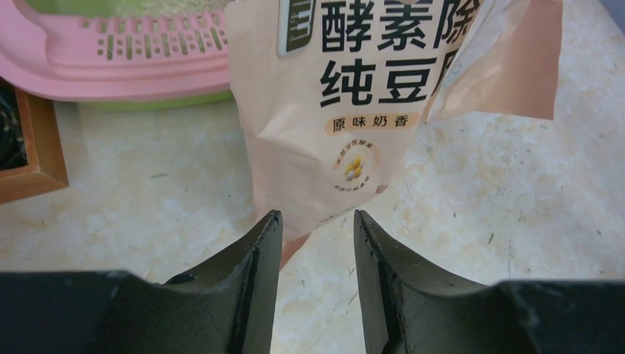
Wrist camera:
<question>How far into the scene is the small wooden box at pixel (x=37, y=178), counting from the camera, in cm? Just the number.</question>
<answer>25.2</answer>
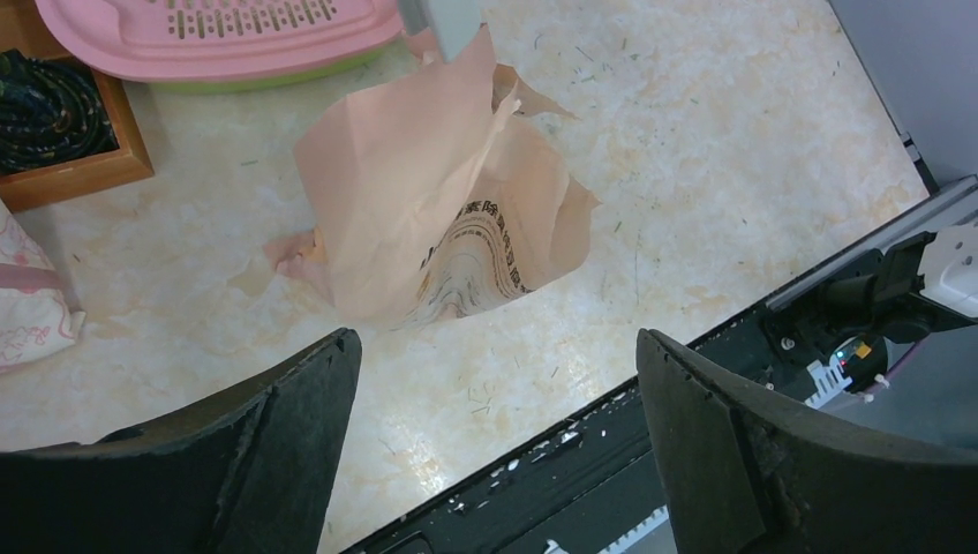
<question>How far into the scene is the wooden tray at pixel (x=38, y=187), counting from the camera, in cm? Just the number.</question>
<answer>37.4</answer>
